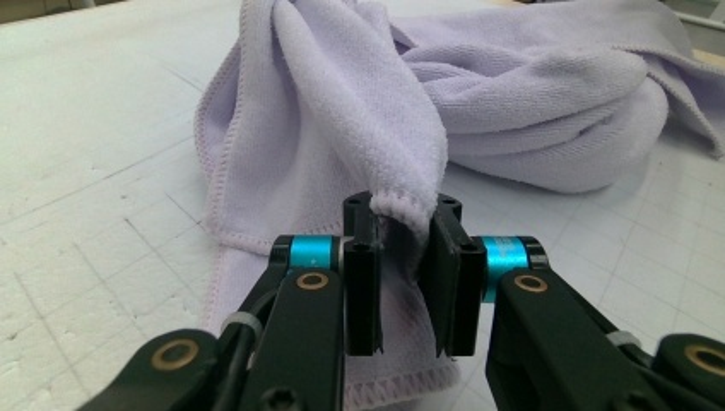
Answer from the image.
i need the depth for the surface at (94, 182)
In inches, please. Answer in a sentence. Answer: The surface at (94, 182) lies at roughly 6.7 in from the camera.
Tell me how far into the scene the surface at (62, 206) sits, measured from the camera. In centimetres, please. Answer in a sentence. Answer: In camera coordinates, the surface at (62, 206) has a depth of 15.8 cm.
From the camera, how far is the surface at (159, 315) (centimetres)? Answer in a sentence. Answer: The estimated depth of the surface at (159, 315) from the camera is 12.6 cm.
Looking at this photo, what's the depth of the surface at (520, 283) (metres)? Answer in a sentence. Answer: The surface at (520, 283) appears at a camera distance of 0.070 m.
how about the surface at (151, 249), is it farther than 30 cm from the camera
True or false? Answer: False.
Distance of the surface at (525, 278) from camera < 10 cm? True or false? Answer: True.
